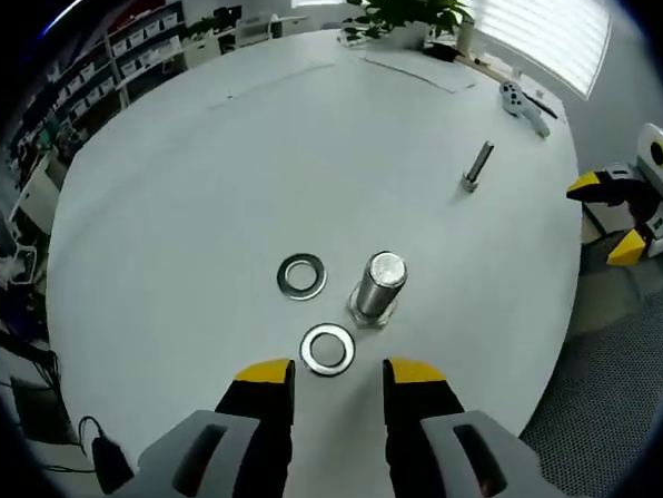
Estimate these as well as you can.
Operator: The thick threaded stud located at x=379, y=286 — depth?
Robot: Somewhere near 10.0 centimetres.
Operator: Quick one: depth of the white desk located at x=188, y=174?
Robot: Depth: 23.6 centimetres.
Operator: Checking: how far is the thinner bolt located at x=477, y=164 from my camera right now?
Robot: Its depth is about 18.7 centimetres.
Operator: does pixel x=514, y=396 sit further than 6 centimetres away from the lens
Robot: yes
